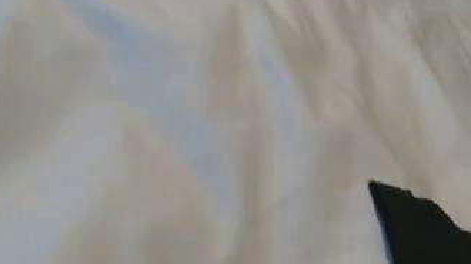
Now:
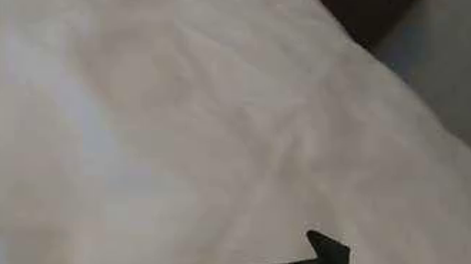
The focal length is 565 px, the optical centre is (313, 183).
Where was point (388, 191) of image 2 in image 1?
out of view
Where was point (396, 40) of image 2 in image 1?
out of view
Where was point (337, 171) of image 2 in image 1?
out of view
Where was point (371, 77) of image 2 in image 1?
out of view
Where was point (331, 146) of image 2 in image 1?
out of view
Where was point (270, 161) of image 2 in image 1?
out of view
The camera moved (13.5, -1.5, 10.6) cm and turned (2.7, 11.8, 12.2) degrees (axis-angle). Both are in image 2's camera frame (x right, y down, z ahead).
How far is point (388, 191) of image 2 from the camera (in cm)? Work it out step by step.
Same point in image 1: out of view, so can't triangulate
Depth ~ 70.2 cm
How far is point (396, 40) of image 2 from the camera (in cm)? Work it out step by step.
Same point in image 1: out of view, so can't triangulate
Depth ~ 329.6 cm
